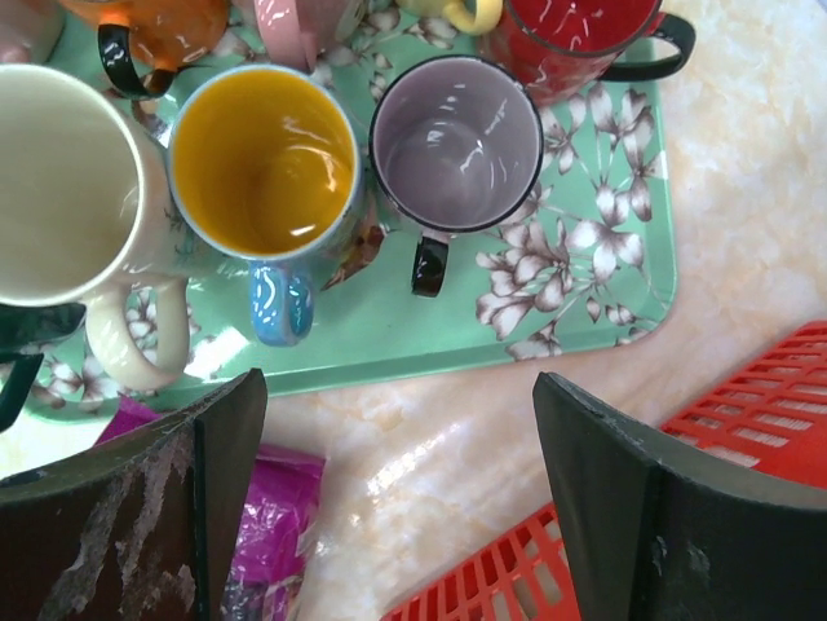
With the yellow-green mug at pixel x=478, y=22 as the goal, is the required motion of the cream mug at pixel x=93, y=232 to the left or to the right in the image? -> right
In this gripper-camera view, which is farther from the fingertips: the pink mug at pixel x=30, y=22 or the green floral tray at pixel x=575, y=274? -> the pink mug
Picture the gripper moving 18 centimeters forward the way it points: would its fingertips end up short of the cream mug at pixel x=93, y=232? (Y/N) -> N
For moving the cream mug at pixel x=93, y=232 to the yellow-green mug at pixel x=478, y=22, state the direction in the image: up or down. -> up
